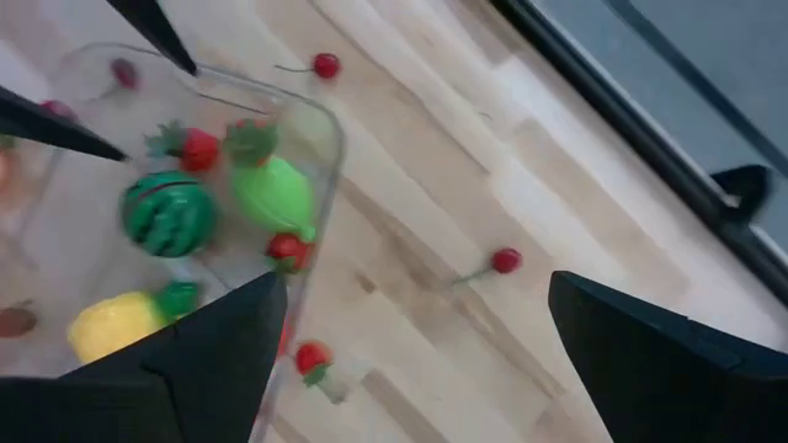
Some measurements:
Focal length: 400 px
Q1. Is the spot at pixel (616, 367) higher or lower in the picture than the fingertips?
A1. Lower

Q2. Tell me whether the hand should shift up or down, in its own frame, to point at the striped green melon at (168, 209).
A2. Down

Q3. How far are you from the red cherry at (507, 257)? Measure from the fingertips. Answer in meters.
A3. 0.245 m

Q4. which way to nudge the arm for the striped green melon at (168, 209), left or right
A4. Left

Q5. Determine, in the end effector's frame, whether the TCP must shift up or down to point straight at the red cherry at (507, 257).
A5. Down

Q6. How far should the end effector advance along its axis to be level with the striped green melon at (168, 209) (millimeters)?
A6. 158 mm

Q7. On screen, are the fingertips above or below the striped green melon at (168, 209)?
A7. Below

